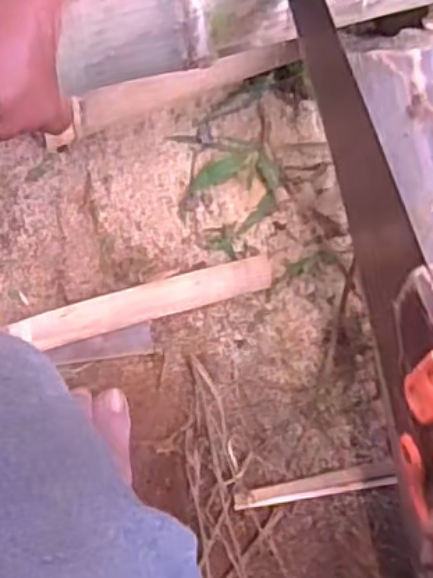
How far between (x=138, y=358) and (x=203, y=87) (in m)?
0.219

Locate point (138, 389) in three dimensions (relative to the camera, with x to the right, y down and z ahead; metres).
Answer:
(-0.064, 0.080, 0.620)

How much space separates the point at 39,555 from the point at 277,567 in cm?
46.4

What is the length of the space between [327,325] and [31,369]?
441 mm

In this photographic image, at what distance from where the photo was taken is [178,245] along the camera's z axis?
2.067ft

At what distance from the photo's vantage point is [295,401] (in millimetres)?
651

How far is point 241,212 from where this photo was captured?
0.643 meters

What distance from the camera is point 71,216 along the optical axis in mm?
612

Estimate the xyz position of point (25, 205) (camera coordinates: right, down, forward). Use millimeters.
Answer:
(-152, -67, 605)

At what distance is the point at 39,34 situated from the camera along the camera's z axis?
16.32 inches

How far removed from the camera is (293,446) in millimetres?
646

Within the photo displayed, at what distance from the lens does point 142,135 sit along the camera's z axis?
63.3cm

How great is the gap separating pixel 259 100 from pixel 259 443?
28.2cm

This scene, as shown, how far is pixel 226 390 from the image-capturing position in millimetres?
638

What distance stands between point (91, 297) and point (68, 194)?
85 millimetres

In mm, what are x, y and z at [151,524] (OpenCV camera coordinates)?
(-23, 79, 261)

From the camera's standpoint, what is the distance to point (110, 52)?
0.455 metres

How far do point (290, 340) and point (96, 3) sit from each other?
320 millimetres
